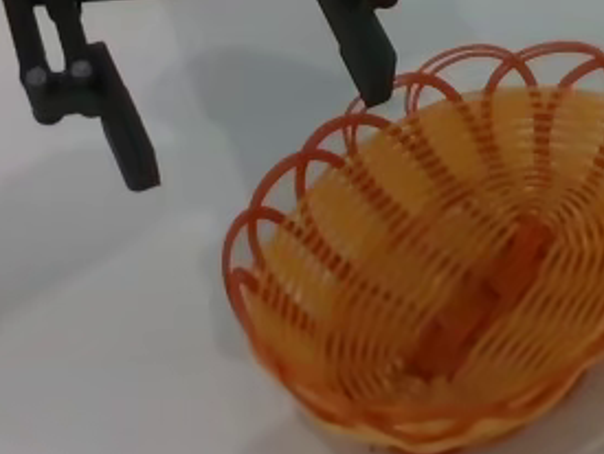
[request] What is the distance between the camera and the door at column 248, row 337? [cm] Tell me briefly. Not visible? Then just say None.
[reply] None
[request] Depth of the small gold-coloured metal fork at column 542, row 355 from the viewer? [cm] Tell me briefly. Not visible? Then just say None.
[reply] None
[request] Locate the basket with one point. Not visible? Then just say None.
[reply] column 475, row 248
